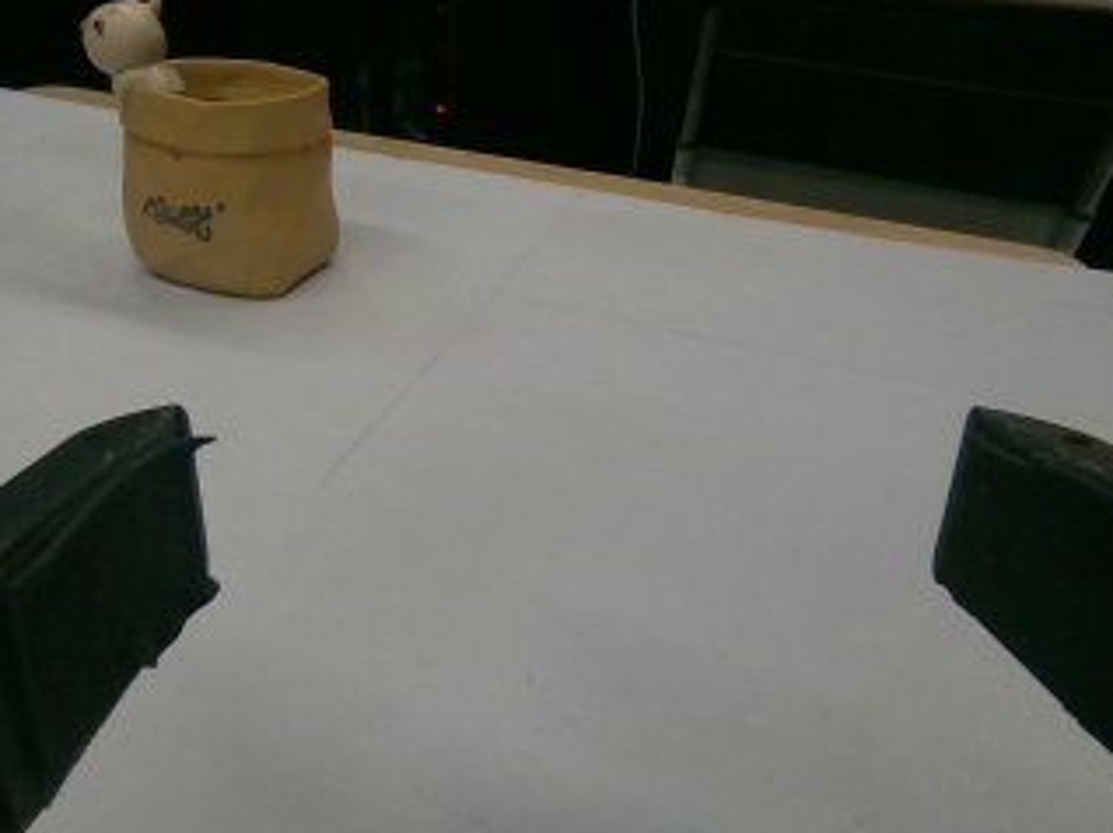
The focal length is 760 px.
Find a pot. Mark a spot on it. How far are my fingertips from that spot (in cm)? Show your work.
Where the fingertips would meet: pixel (566, 457), depth ~ 11.2 cm
Pot: pixel (229, 180), depth ~ 27.7 cm
Forward = object depth - fingertip depth = 27.7 - 11.2 = 16.5 cm
Right of the fingertips ~ -11.0 cm
Down from the fingertips ~ -9.1 cm
Total distance = sqrt(forward**2 + right**2 + down**2) = sqrt(16.5**2 + (-11.0)**2 + (-9.1)**2) = 21.8 cm
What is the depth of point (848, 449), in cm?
24.1
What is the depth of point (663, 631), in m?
0.179
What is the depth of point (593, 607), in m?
0.183
